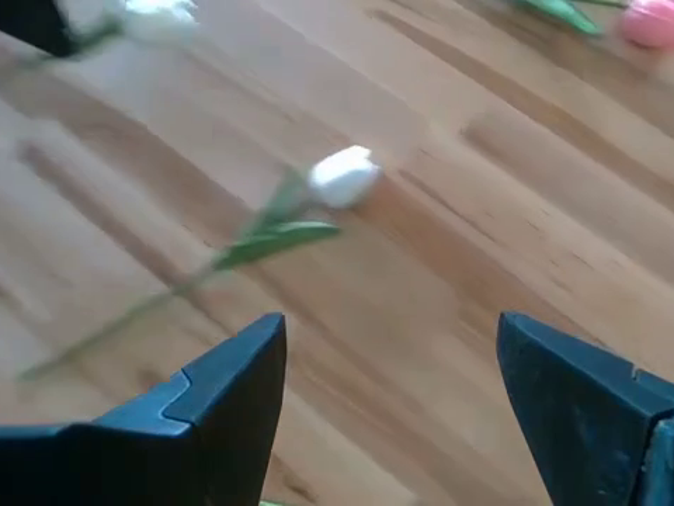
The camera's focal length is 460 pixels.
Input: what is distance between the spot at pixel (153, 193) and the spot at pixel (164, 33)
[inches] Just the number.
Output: 5
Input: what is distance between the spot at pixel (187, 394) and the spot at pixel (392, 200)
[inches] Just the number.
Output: 11
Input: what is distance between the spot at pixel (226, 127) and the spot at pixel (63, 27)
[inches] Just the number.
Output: 5
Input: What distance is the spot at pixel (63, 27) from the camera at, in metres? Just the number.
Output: 0.31
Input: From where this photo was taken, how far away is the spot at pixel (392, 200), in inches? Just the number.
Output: 13
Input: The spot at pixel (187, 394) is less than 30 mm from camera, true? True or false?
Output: false
